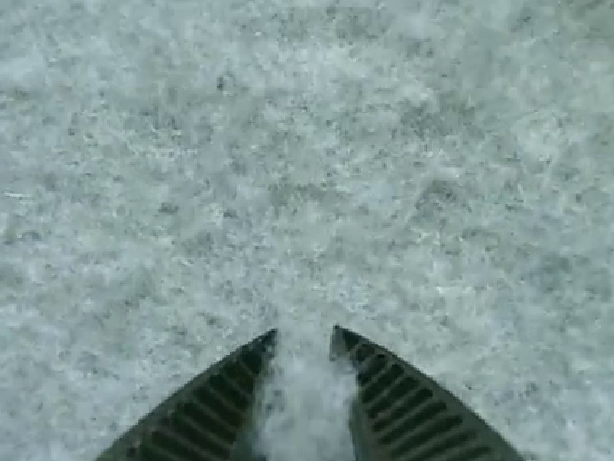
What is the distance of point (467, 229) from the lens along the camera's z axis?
0.443ft

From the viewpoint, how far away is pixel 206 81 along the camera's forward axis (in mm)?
142

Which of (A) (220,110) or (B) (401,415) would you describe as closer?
(B) (401,415)

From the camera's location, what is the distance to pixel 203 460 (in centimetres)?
9.6

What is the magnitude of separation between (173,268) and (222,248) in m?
0.01

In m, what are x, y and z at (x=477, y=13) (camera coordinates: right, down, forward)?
(0.036, -0.046, 0.140)

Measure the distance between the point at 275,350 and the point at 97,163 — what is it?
5.5cm

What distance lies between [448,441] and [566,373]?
47 mm

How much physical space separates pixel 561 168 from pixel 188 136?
0.08m

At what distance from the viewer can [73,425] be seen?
0.442 feet

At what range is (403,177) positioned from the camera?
0.14 meters

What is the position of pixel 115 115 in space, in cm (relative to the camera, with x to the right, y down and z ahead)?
(-4.1, -2.5, 14.2)

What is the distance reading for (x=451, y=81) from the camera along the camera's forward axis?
5.47 inches

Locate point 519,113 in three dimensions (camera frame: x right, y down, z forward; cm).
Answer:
(4.5, -2.4, 13.7)

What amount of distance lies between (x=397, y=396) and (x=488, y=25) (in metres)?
0.08

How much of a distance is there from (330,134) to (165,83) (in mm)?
37

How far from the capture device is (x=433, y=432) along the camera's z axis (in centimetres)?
9.9

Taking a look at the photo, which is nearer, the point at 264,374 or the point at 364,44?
the point at 264,374

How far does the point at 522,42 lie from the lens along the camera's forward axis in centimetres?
13.9

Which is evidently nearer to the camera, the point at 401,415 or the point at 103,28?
the point at 401,415

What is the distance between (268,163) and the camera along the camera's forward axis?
139 millimetres
